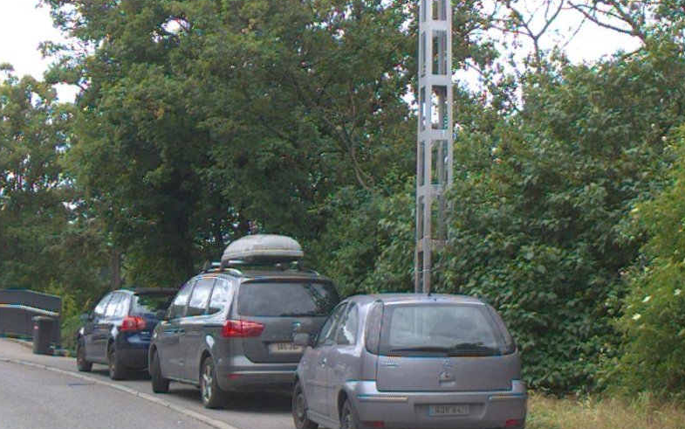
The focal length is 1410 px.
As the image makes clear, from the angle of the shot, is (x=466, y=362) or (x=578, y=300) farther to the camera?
(x=578, y=300)

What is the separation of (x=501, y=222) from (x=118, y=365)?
9326 millimetres

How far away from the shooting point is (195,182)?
1074 inches

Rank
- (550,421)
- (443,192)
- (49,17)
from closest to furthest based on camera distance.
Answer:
1. (550,421)
2. (443,192)
3. (49,17)

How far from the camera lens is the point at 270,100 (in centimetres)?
2070

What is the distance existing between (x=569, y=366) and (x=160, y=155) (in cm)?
1451

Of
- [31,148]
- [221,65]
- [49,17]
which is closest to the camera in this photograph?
[221,65]

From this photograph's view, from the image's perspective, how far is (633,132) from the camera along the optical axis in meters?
17.3

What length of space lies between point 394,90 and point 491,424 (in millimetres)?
12581

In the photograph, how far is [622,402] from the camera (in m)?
13.8

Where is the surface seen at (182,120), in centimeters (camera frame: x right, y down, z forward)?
(-285, -160, 2508)

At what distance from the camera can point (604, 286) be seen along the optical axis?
49.9 feet

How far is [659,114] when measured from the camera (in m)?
16.0

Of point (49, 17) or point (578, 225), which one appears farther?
point (49, 17)

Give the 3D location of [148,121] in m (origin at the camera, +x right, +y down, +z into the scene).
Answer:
(-3.39, -1.55, 24.59)

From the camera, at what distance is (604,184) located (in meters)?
15.3

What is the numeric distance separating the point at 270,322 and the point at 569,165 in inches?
161

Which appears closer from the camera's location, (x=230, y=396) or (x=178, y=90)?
(x=230, y=396)

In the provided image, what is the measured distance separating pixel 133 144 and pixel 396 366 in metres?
15.6

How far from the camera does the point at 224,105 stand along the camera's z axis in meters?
20.8

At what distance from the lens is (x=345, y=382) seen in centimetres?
1270

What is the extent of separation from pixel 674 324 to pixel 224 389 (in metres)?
6.49

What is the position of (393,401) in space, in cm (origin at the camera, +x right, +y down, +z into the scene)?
(43, 153, 1205)
